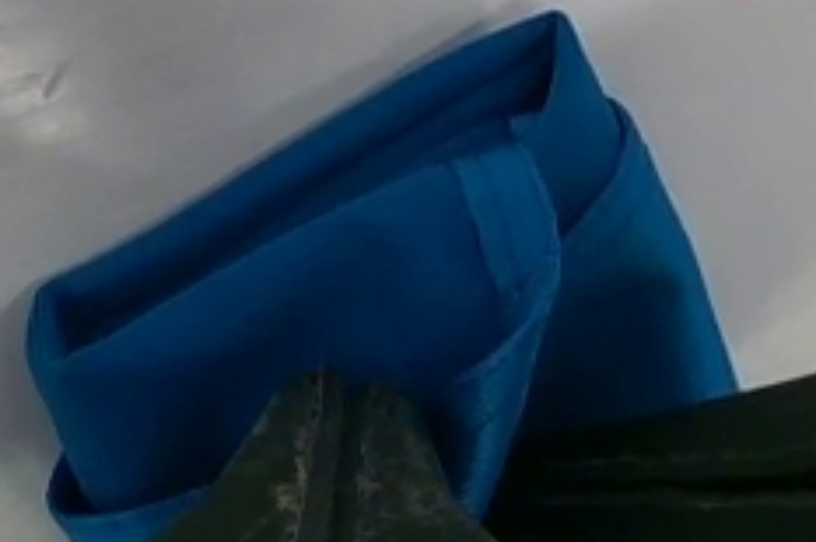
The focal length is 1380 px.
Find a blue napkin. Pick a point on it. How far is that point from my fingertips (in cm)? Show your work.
Where the fingertips would meet: pixel (348, 399), depth ~ 14.9 cm
Blue napkin: pixel (467, 246), depth ~ 15.0 cm
Ahead = object depth - fingertip depth = 15.0 - 14.9 = 0.1 cm
Right of the fingertips ~ 1.3 cm
Down from the fingertips ~ -1.7 cm
Total distance = sqrt(ahead**2 + right**2 + down**2) = sqrt(0.1**2 + 1.3**2 + (-1.7)**2) = 2.1 cm
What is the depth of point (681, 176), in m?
0.204
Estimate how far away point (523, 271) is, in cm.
15.1
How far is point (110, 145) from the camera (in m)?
0.151
